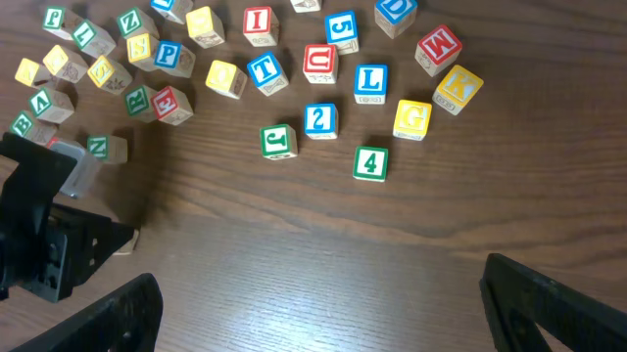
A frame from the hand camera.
Tell me how far into the scene pixel <556, 152> sits, measured from the camera.
(A) 30 centimeters
(B) 14 centimeters
A
If you stretched a string from pixel <554, 149> straight to pixel <32, 159>, how long would it be?
(A) 113 centimeters
(B) 46 centimeters
(C) 72 centimeters
B
Is pixel <44, 135> less than 30 centimeters from the camera?
(A) Yes
(B) No
B
